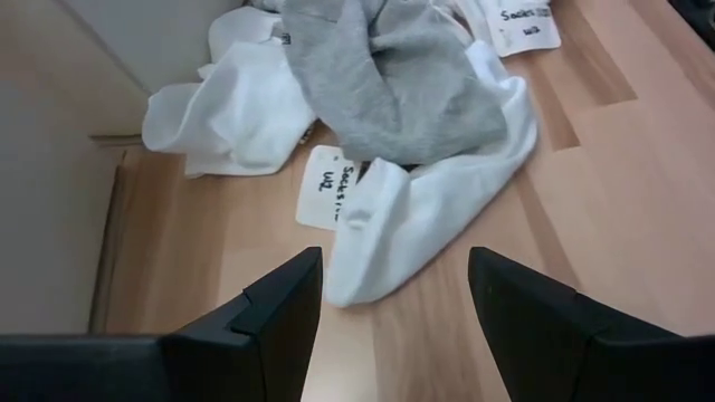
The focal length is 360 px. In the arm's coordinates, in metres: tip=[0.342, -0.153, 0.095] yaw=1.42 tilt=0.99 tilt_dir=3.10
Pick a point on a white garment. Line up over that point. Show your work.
White garment: at (231, 121)
Spot straight below the gripper: (409, 343)
Offset right in the picture ≈ -0.103 m
Offset up in the picture ≈ 0.135 m
Picture right, in the arm's axes = (cos(yaw), sin(yaw)) = (cos(1.42), sin(1.42)) = (0.150, 0.989)
Picture up, in the arm's axes = (-sin(yaw), cos(yaw)) = (-0.989, 0.150)
Move = offset right × picture right + offset up × picture up = -0.103 × (0.150, 0.989) + 0.135 × (-0.989, 0.150) = (-0.149, -0.082) m
Goal = tip + move = (0.342, -0.153) + (-0.149, -0.082) = (0.193, -0.235) m
Length of the move = √((-0.149)² + (-0.082)²) = 0.170 m
Lined up already (within 0.02 m)? 0.170 ≥ 0.02, so no
